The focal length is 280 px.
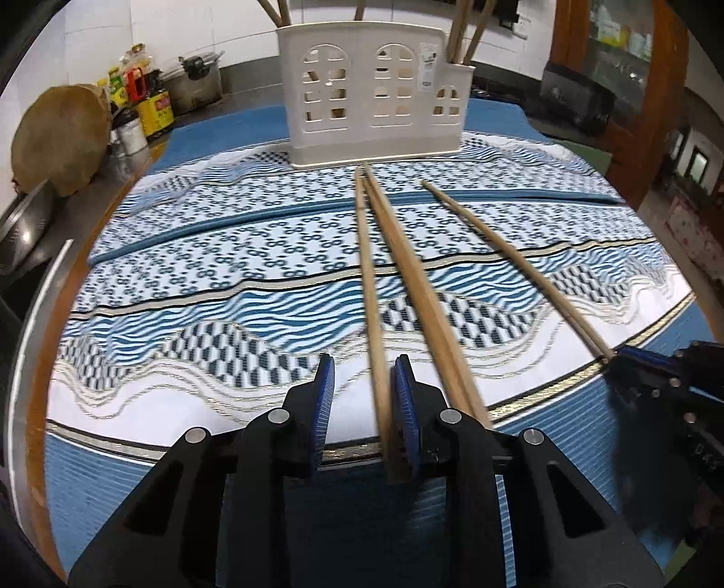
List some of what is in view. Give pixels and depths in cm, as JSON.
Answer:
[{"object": "white utensil holder", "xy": [373, 97], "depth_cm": 20.7}]

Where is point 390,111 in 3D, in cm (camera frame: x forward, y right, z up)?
(22.1, 2.3, 16.9)

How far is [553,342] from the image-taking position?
13.8 cm

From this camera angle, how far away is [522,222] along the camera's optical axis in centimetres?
20.7

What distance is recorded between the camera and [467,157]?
27.5 centimetres

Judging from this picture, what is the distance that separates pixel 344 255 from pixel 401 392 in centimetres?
10.0

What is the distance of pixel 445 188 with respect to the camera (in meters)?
0.227

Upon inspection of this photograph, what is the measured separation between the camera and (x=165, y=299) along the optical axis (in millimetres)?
153

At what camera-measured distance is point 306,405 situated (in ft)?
0.275

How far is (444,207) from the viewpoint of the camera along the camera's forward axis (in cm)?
21.2

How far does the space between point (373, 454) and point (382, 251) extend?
121mm

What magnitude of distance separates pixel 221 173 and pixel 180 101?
68.5 cm

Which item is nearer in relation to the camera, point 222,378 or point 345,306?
point 222,378

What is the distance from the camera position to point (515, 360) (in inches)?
5.21

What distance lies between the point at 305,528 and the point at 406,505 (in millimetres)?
44

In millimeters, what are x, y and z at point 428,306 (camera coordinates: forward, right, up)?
(146, 34, -8)

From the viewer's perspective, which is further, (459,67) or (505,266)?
(459,67)

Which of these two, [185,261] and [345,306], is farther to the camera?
[185,261]
